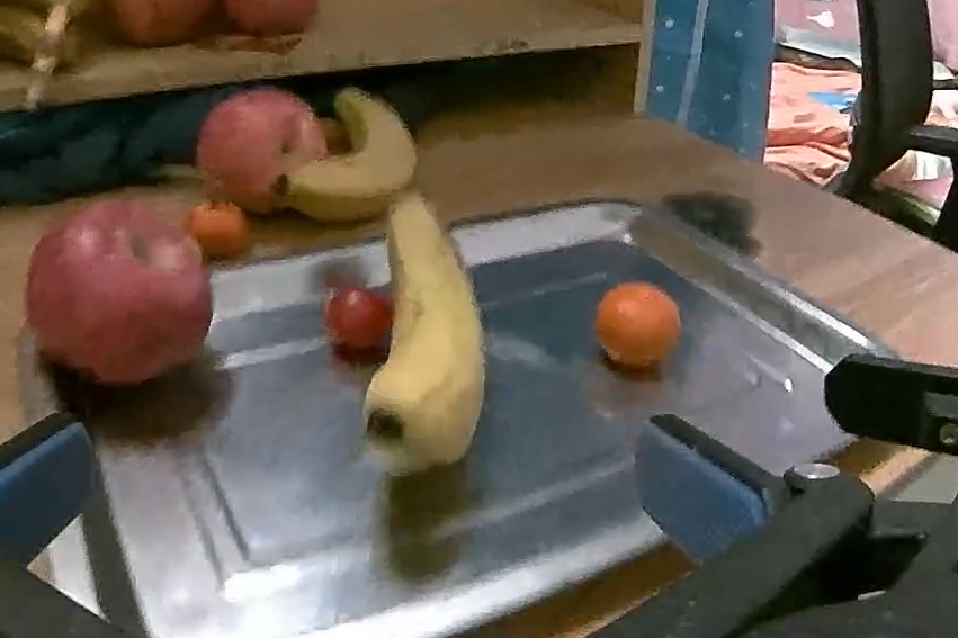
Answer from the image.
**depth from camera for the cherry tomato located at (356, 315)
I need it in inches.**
12.4 in

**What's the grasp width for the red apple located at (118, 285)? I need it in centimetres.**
6.3 cm

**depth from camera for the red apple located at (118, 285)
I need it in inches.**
10.5 in

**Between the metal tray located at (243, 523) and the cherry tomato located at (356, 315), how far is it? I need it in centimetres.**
10.1 cm

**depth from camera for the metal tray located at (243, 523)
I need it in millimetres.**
235 mm

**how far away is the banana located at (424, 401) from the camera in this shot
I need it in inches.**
8.5 in

